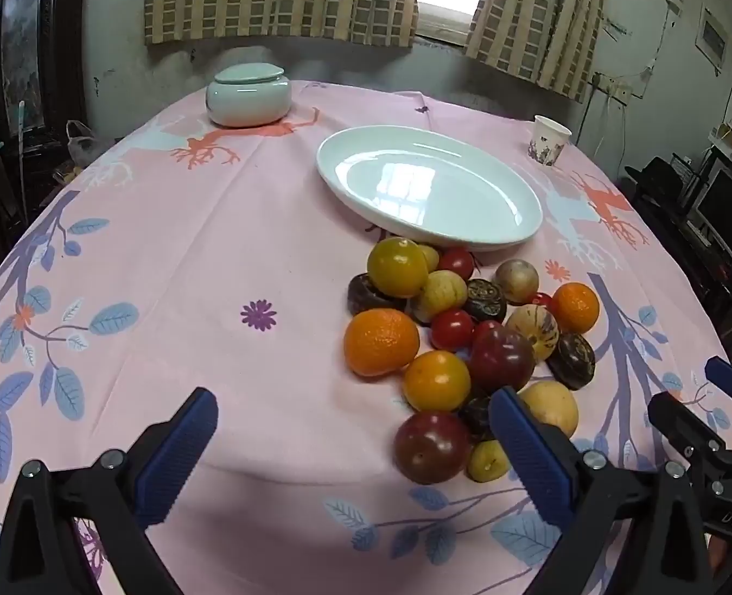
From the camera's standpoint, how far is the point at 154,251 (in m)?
0.237

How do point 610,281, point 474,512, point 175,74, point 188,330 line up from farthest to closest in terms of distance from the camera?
point 175,74 > point 610,281 > point 188,330 > point 474,512

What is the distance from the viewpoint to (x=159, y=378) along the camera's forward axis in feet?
0.569

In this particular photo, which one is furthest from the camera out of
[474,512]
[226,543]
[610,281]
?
[610,281]

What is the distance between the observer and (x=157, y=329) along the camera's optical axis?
0.194 meters

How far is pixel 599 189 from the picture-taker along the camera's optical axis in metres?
0.484

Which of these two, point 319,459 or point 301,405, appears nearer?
point 319,459

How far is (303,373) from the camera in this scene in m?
0.199

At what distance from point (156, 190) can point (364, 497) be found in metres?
0.339

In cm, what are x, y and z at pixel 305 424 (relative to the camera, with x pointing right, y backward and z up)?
(-3.4, -17.7, -7.2)

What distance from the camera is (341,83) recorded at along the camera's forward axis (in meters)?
0.973

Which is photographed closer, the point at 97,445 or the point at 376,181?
the point at 97,445

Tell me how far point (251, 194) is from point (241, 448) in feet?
0.798

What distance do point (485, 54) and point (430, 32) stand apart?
0.199 m

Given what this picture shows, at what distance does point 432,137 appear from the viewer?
422 millimetres

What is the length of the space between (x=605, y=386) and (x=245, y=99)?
54.4cm

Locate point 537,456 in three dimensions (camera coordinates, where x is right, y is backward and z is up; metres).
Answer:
(0.047, -0.074, -0.043)

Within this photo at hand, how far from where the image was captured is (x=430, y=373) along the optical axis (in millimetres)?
179

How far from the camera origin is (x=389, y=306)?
22.1 cm

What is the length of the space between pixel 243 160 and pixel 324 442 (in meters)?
0.325

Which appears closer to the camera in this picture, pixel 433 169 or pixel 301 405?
pixel 301 405

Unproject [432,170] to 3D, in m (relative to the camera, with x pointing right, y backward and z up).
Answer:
(0.085, -0.393, 0.160)

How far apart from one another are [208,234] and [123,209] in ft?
0.361
